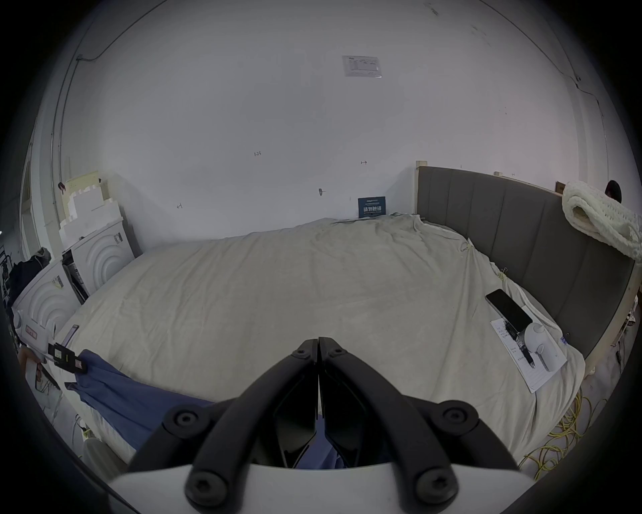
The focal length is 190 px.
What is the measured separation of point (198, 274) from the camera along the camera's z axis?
2.200 ft

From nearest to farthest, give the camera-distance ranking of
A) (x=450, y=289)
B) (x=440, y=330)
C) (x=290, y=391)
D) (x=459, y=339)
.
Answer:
(x=290, y=391) < (x=459, y=339) < (x=440, y=330) < (x=450, y=289)

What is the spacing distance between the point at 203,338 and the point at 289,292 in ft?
0.872

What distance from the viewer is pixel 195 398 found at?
0.248 metres

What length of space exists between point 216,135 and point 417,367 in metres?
1.378

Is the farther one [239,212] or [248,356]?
[239,212]

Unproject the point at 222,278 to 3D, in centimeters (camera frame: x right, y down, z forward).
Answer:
(-35.9, 7.6, 62.9)

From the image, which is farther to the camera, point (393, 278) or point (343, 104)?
point (343, 104)

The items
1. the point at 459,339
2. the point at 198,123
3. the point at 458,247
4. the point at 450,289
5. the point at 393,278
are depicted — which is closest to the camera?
the point at 459,339

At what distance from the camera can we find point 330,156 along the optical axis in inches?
39.20

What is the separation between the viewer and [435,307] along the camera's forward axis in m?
0.397

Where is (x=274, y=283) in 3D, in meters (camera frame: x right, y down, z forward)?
(-0.145, 0.079, 0.576)

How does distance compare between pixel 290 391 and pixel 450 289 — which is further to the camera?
pixel 450 289

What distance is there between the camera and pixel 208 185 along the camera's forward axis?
40.07 inches

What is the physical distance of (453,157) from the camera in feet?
3.207

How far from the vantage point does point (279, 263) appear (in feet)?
2.257

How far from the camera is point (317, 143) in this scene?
0.956 metres

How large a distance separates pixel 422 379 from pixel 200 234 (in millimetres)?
1414

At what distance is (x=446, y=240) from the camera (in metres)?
0.672

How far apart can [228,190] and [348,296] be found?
1.000 metres

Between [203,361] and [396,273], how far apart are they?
0.562 m

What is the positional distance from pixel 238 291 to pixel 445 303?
0.586 m

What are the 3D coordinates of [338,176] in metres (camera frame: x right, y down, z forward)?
(0.103, -0.476, 1.050)
